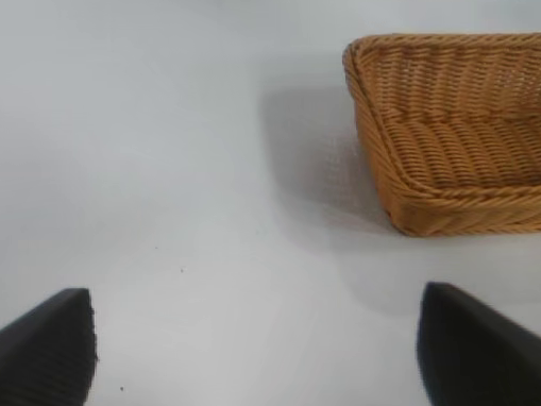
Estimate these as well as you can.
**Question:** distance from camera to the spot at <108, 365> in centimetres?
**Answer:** Approximately 34.7 cm.

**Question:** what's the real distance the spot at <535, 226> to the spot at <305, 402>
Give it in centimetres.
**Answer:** Approximately 23.7 cm.

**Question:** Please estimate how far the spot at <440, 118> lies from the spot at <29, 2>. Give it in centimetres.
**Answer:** Approximately 46.2 cm.

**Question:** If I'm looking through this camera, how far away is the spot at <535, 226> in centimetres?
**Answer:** Approximately 44.1 cm.

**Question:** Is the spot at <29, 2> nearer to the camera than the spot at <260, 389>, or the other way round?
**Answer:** The spot at <260, 389>.

